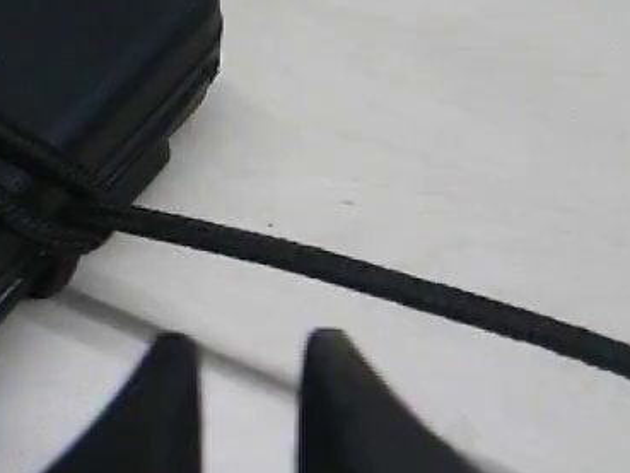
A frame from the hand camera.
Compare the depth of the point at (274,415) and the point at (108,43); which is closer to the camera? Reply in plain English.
The point at (108,43) sits closer.
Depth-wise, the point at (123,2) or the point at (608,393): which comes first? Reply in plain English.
The point at (123,2).
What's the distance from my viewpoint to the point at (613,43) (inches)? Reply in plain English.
Looks like 12.6 inches.
